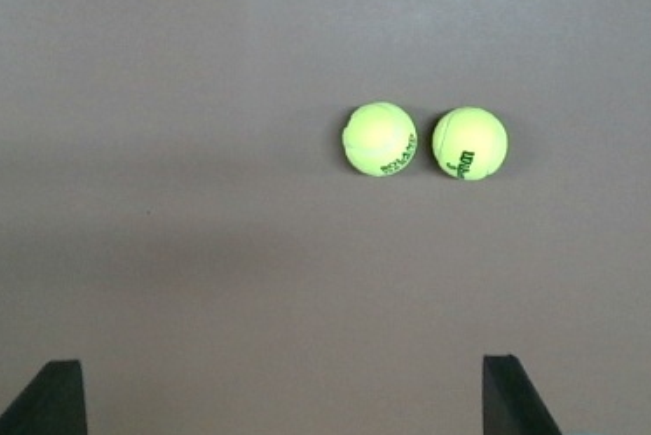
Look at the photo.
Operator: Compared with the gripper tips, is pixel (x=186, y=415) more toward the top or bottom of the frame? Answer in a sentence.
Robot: Pixel (x=186, y=415) is closer to the bottom edge than the gripper tips.
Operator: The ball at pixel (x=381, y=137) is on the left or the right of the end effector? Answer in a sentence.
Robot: Relative to the end effector, the ball at pixel (x=381, y=137) falls on the right.
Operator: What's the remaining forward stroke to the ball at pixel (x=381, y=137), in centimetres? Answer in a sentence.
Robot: In the pointing direction, the distance still to close between the jaws and the ball at pixel (x=381, y=137) is 42.9 cm.
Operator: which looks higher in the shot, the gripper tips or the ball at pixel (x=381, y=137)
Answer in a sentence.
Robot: The ball at pixel (x=381, y=137) is higher in the shot.
